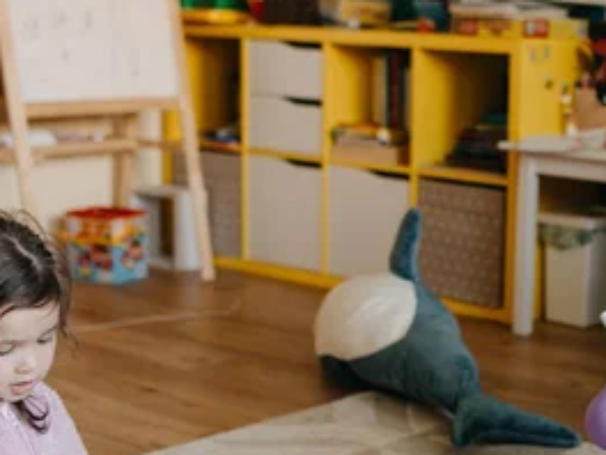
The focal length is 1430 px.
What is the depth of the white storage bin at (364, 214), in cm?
432.4
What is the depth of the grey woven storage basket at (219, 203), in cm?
469.9
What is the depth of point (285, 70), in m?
4.43
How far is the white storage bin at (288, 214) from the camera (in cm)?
452.7
